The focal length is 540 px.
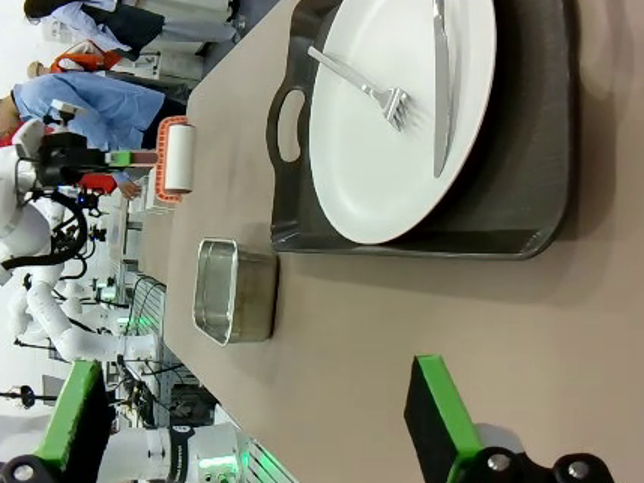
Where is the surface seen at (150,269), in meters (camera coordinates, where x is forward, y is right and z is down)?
(2.491, -0.805, 0.134)

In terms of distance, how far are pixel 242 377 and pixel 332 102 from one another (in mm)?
390

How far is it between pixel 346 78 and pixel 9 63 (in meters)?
4.631

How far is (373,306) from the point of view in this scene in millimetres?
456

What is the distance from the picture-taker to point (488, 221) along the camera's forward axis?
34.1 centimetres

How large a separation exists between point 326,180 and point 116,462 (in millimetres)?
779

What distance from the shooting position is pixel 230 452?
1.058 meters

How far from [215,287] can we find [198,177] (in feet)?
1.161

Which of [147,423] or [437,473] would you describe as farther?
[147,423]

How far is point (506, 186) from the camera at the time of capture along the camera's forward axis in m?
0.328

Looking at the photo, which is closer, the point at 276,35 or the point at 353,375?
the point at 353,375

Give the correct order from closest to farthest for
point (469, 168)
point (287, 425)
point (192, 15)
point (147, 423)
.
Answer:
point (469, 168), point (287, 425), point (147, 423), point (192, 15)

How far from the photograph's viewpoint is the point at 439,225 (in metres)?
0.385

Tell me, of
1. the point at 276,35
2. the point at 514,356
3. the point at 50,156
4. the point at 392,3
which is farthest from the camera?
the point at 50,156

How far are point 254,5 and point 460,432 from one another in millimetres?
4192

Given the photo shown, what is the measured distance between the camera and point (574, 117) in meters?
0.269

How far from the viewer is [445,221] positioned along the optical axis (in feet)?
1.243

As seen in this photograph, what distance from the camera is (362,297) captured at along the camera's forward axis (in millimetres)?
473

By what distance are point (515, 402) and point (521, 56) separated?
0.214 meters

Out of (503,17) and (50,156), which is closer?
(503,17)

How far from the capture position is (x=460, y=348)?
35.4 cm

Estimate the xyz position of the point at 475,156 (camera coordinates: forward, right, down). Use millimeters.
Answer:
(357, 104, -56)

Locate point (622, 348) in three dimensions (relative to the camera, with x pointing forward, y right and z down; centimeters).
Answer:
(24.4, 15.2, 5.4)
